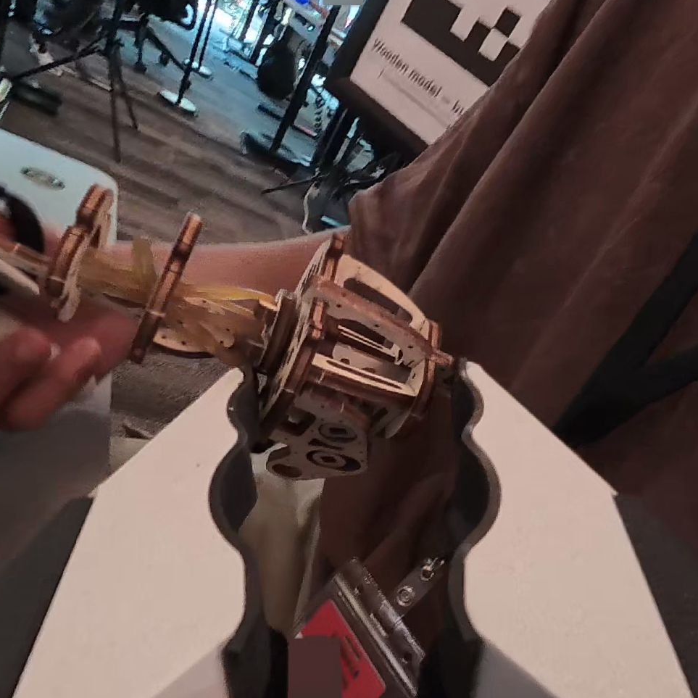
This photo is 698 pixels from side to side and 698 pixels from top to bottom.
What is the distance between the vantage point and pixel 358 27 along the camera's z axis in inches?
25.20

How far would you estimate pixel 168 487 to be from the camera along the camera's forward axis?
0.093m

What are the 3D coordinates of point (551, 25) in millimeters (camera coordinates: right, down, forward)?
(105, -163, 327)

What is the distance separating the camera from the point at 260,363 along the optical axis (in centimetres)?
13.5

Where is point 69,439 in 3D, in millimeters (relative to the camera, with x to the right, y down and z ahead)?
(-152, 52, 317)

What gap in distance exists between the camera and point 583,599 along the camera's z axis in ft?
0.234

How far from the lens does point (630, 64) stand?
0.902ft

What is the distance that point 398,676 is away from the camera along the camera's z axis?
23.4cm

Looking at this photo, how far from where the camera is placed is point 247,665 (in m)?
0.067

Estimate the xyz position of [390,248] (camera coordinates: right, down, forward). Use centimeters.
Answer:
(2.7, -5.9, 38.2)

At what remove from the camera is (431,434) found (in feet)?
0.997

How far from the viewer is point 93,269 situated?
0.128 m
